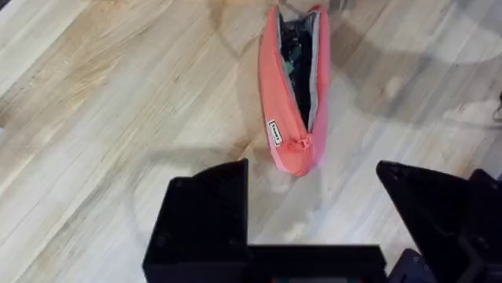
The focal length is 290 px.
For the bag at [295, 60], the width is 9.4 centimetres.
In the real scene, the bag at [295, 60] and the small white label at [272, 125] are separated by 10.7 centimetres, point to point.
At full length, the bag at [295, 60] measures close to 22.4 centimetres.
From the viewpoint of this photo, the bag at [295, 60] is 42.2 centimetres away.
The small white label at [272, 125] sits 39.7 centimetres from the camera.
